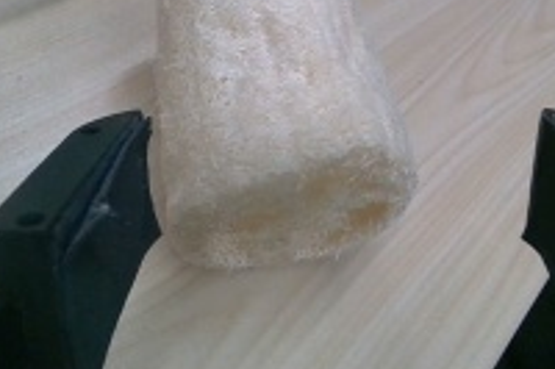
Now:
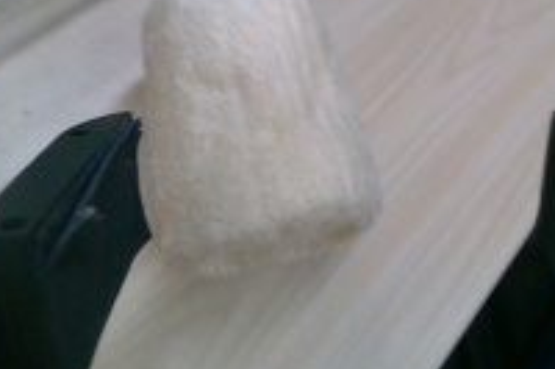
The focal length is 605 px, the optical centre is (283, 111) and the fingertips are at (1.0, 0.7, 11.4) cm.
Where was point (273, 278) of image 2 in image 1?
[285, 280]
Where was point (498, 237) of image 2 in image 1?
[524, 266]
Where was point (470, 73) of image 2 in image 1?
[486, 96]
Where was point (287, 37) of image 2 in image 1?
out of view
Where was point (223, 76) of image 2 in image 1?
[249, 20]
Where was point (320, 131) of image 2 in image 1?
[355, 78]
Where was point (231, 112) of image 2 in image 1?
[258, 55]
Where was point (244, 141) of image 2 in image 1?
[273, 83]
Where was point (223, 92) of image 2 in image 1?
[249, 37]
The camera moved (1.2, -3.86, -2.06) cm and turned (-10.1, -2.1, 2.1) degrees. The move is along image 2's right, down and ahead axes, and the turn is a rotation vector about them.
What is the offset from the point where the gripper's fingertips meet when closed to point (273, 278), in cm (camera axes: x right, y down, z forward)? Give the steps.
In image 1: (285, 280)
Lens distortion: small
Corrected for the turn = (285, 280) rotated by (10.1, 2.1, -2.1) degrees = (311, 169)
Disparity in y = 169 - 278 = -109 px
Pixels from centre = 169 - 111 = 58 px
Depth = (focal length * move down - pixels from centre * move ahead) / disparity = (605 * (-3.86) - 58 * (-2.06)) / (-109) = (-2335.3 - (-119.48)) / (-109) = -2215.82 / (-109) = 20.3 cm
Right of the camera = (x - centre x) * depth / focal length = (273 - 283) * 20.3 / 605 = -0.3 cm
Down from the camera = (y - centre y) * depth / focal length = (278 - 111) * 20.3 / 605 = 5.6 cm
From the fingertips = (right, down, depth) - fingertips = (-0.3, 5.6, 20.3) - (1.0, 0.7, 11.4) = (-1.3, 4.9, 8.9) cm
Between the fingers? no
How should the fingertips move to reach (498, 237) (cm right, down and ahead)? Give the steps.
In image 1: (524, 266)
Lens distortion: small
Corrected for the turn = (524, 266) rotated by (10.1, 2.1, -2.1) degrees = (547, 149)
Disparity in y = 149 - 237 = -88 px
Pixels from centre = 149 - 111 = 38 px
Depth = (focal length * move down - pixels from centre * move ahead) / disparity = (605 * (-3.86) - 38 * (-2.06)) / (-88) = (-2335.3 - (-78.28)) / (-88) = -2257.02 / (-88) = 25.6 cm
Right of the camera = (x - centre x) * depth / focal length = (498 - 283) * 25.6 / 605 = 9.1 cm
Down from the camera = (y - centre y) * depth / focal length = (237 - 111) * 25.6 / 605 = 5.3 cm
From the fingertips = (right, down, depth) - fingertips = (9.1, 5.3, 25.6) - (1.0, 0.7, 11.4) = (8.1, 4.6, 14.2) cm
Between the fingers? no
